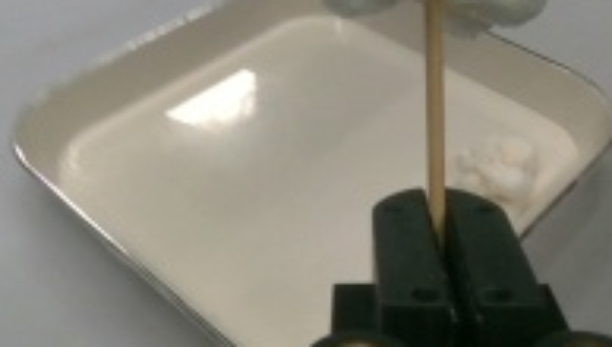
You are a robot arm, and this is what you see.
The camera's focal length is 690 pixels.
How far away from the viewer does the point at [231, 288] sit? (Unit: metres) Close to 0.190 m.
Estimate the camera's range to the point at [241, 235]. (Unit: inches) Roughly 8.0 in from the viewpoint.
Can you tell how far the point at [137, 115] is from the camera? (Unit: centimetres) The point at [137, 115] sits about 24.7 cm away.
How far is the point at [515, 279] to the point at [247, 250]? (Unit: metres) My estimate is 0.127 m.
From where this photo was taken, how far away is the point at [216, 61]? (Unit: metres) 0.268 m.
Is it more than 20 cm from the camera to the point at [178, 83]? yes
